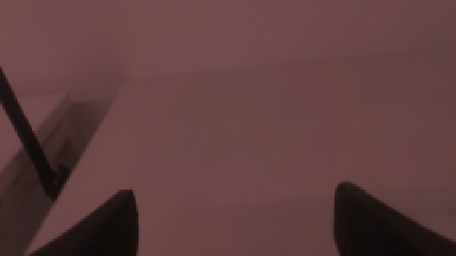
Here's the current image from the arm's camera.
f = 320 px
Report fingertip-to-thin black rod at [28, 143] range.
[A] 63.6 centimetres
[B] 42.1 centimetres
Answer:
[B] 42.1 centimetres
